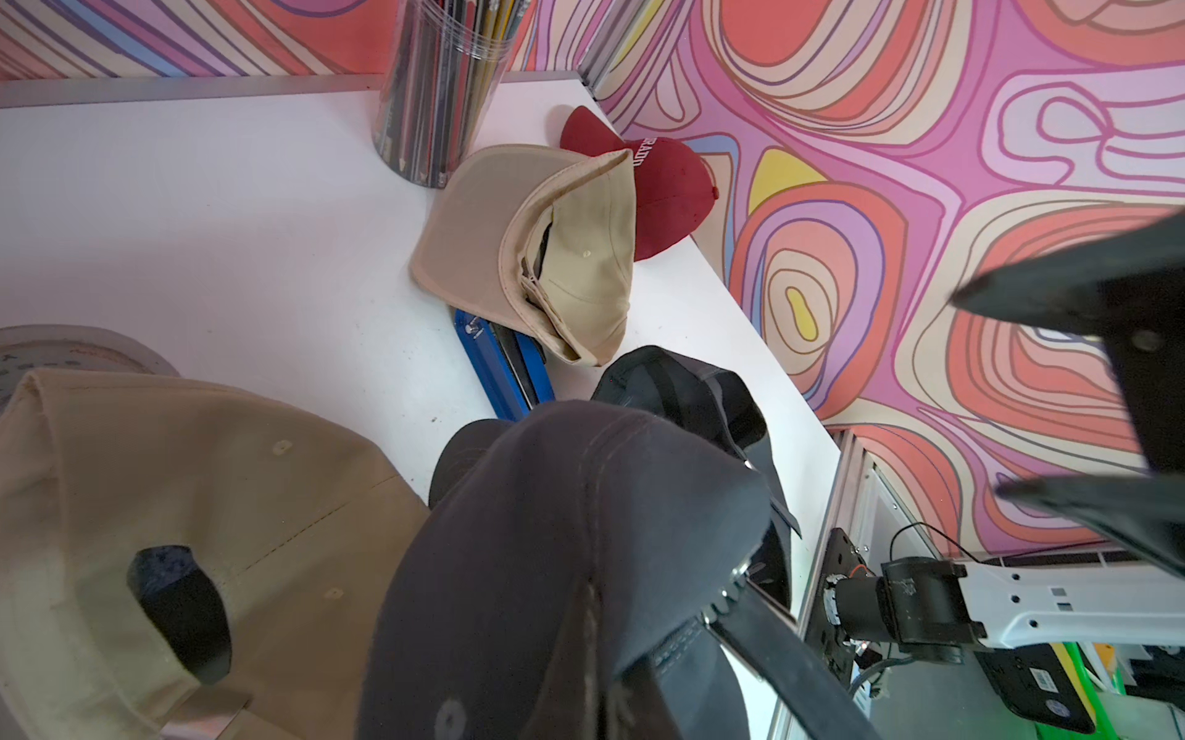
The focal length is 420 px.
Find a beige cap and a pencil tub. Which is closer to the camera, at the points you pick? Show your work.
Beige cap: pixel (524, 193), depth ≈ 39.0 cm
Pencil tub: pixel (454, 37), depth ≈ 30.0 cm
Depths: 30.0 < 39.0
Closer: pencil tub
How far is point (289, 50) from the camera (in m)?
0.374
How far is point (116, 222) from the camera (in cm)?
26.5
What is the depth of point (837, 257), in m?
0.619
